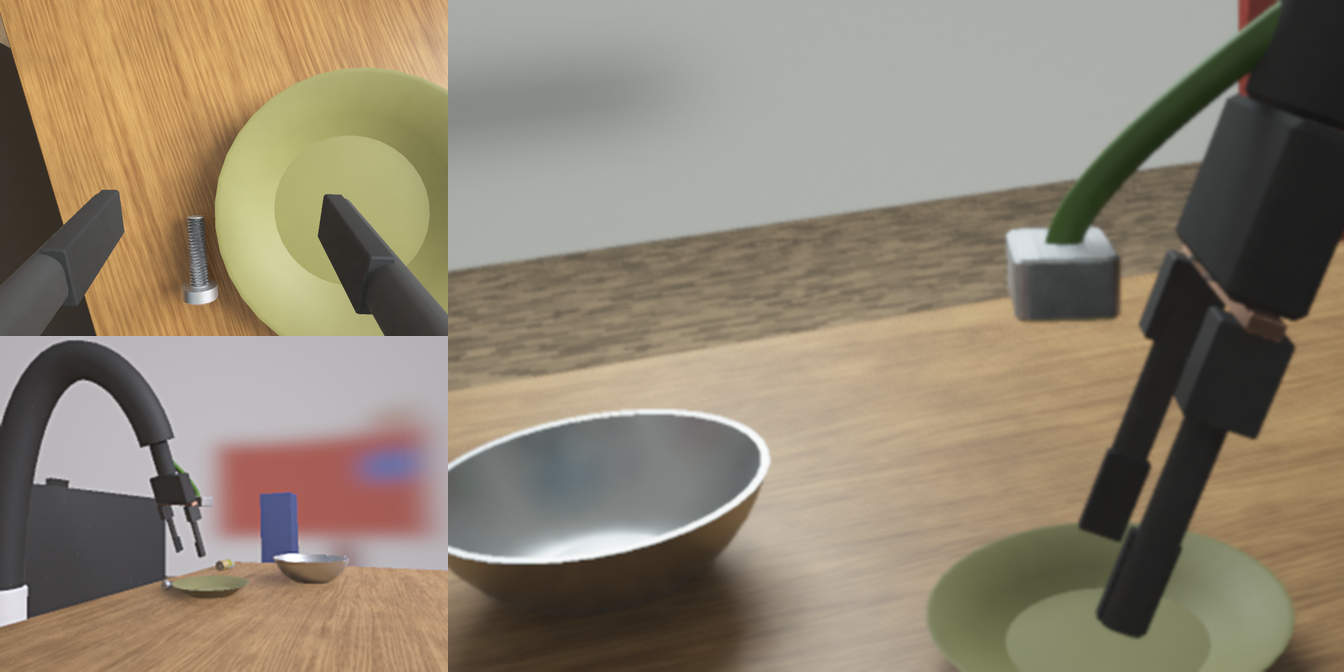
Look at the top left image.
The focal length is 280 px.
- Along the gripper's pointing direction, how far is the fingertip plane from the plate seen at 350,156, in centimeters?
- Roughly 7.6 centimeters.
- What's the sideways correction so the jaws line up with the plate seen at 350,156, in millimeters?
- About 80 millimeters right, I think.
